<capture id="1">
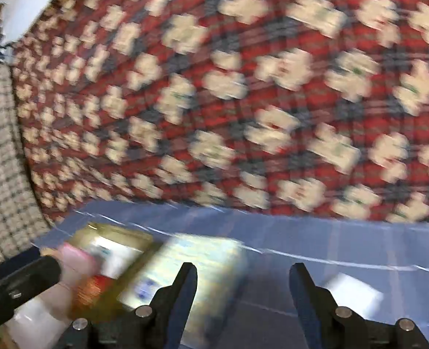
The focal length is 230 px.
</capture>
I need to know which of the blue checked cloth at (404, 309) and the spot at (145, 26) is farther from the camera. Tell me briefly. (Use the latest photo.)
The spot at (145, 26), by depth.
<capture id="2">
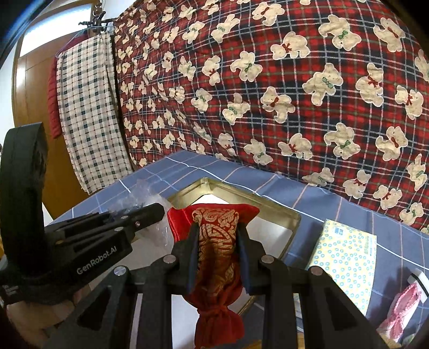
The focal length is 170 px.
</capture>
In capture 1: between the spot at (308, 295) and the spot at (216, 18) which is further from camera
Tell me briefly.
The spot at (216, 18) is further away.
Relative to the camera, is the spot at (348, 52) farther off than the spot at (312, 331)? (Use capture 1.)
Yes
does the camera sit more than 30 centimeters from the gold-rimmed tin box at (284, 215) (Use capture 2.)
No
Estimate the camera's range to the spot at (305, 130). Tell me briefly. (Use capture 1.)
Close to 30.5 centimeters.
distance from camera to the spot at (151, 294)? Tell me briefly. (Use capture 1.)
About 20.7 centimeters.
